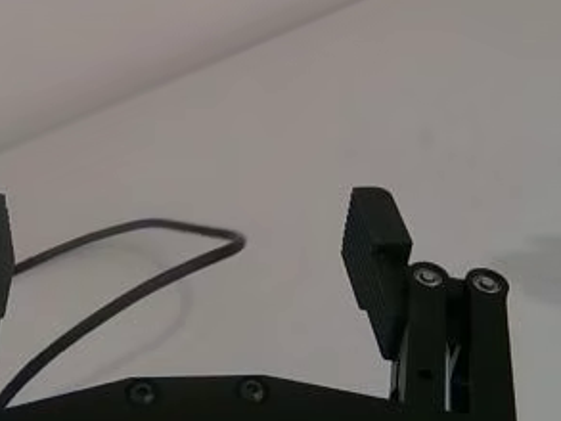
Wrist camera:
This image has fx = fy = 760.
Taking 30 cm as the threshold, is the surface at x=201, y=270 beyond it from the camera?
Yes.
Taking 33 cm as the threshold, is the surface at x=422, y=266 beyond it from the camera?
No.
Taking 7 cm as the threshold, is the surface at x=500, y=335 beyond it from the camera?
Yes.
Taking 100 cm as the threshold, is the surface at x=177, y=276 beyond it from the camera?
No.
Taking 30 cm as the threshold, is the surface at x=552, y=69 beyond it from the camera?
Yes.
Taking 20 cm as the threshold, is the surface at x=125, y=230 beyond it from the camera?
Yes.
